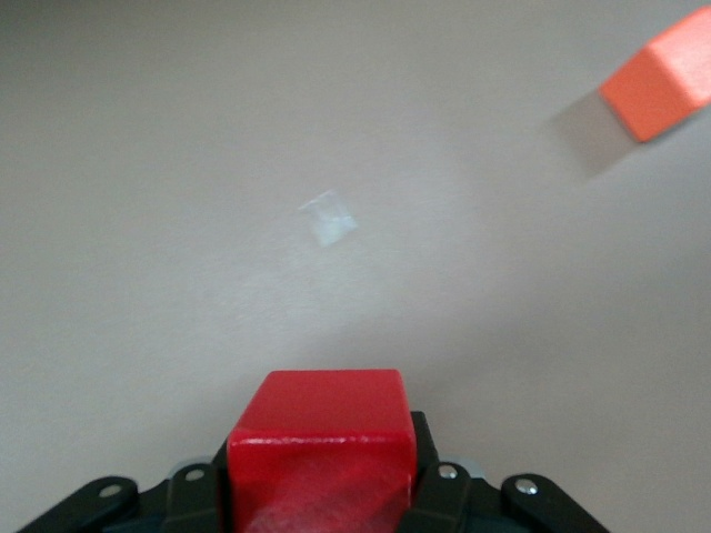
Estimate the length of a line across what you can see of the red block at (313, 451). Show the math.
Real size ≈ 4.8 cm
Edges: (228, 451), (416, 451)
Size in pixels = 416 − 228 = 188 px
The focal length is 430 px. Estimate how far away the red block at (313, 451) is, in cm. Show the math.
Depth = focal length × real size / size in pixels = 430 × 4.8 / 188 = 11.0 cm
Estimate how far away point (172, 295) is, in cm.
25.5
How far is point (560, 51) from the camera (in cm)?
29.9
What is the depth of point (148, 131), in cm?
27.0
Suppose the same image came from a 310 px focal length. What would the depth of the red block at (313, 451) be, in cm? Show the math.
Depth = focal length × real size / size in pixels = 310 × 4.8 / 188 = 7.9 cm
